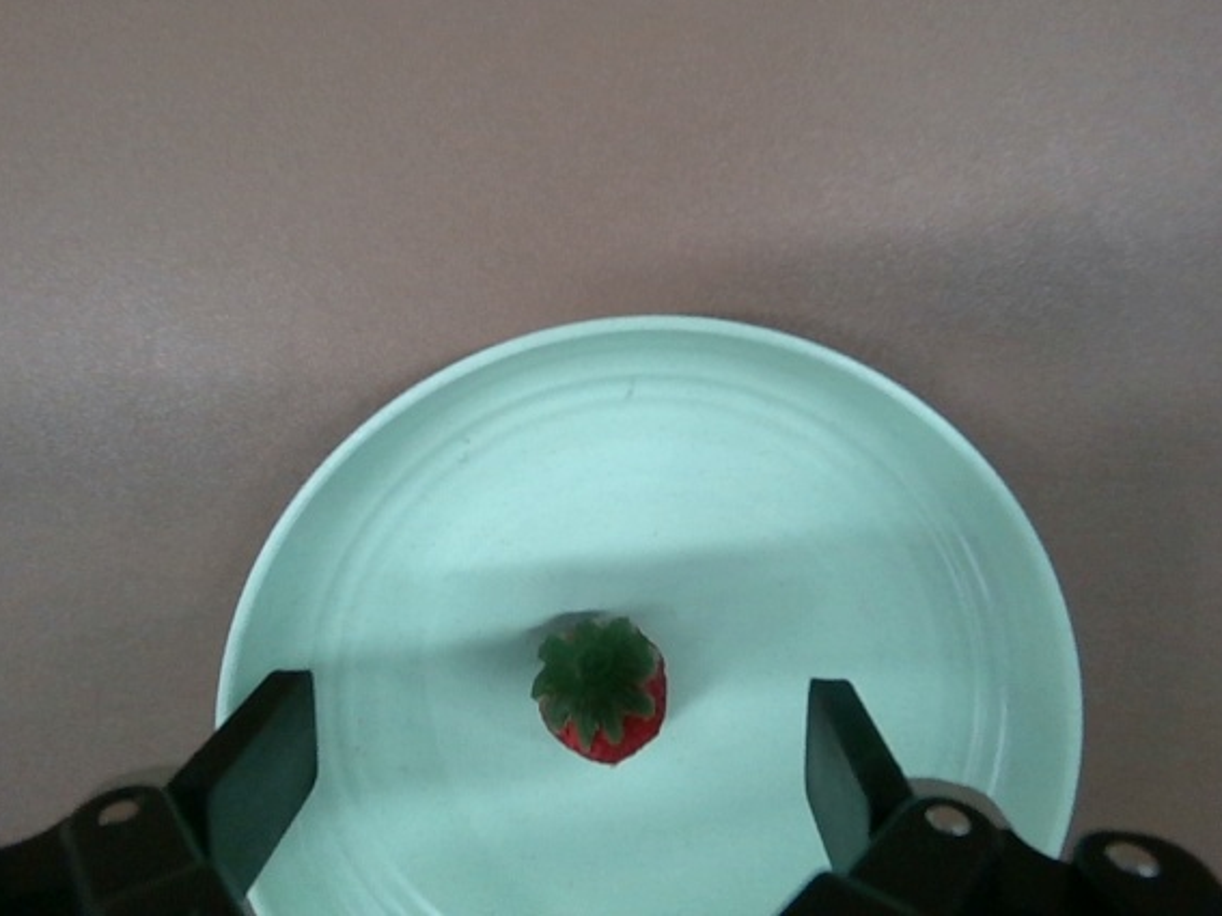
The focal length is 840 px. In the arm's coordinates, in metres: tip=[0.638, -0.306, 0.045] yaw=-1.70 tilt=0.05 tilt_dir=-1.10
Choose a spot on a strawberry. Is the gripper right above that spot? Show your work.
Strawberry: at (600, 684)
Going straight down, the gripper lands at: (564, 678)
Error right in the image ≈ 0.008 m
Error up in the image ≈ -0.001 m
Image right, in the arm's axes = (cos(yaw), sin(yaw)) = (cos(-1.70), sin(-1.70)) = (-0.129, -0.992)
Image up, in the arm's axes = (-sin(yaw), cos(yaw)) = (0.992, -0.129)
Move = error right × image right + error up × image up = 0.008 × (-0.129, -0.992) + (-0.001) × (0.992, -0.129) = (-0.002, -0.008) m
New position = tip + move = (0.638, -0.306) + (-0.002, -0.008) = (0.636, -0.314) m
Distance to move = √((-0.002)² + (-0.008)²) = 0.008 m
Lined up (within 0.02 m)? 0.008 < 0.02, so yes
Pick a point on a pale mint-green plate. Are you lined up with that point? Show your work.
Pale mint-green plate: at (720, 483)
Going straight down, the gripper lands at: (564, 678)
Error right in the image ≈ 0.038 m
Error up in the image ≈ 0.040 m
Image right, in the arm's axes = (cos(yaw), sin(yaw)) = (cos(-1.70), sin(-1.70)) = (-0.129, -0.992)
Image up, in the arm's axes = (-sin(yaw), cos(yaw)) = (0.992, -0.129)
Move = error right × image right + error up × image up = 0.038 × (-0.129, -0.992) + 0.040 × (0.992, -0.129) = (0.035, -0.043) m
New position = tip + move = (0.638, -0.306) + (0.035, -0.043) = (0.673, -0.349) m
Distance to move = √(0.035² + (-0.043)²) = 0.055 m
Lined up (within 0.02 m)? 0.055 ≥ 0.02, so no
